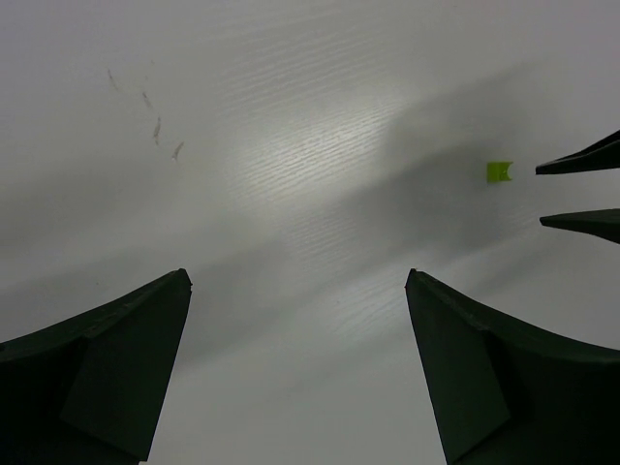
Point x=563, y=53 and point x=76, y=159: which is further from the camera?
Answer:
point x=563, y=53
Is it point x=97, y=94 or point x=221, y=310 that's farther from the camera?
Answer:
point x=221, y=310
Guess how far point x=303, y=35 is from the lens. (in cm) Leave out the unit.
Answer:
26.4
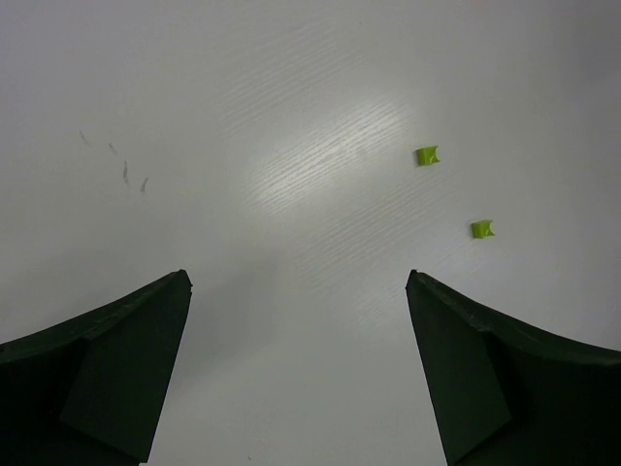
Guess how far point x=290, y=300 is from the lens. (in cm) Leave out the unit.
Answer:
34.5
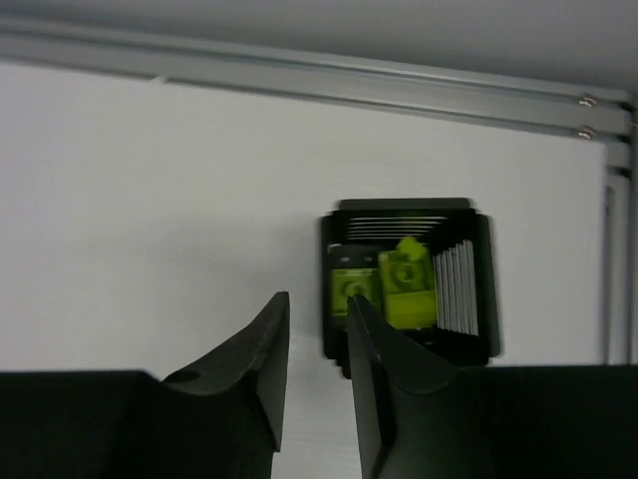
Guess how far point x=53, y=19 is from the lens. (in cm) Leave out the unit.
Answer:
33.2
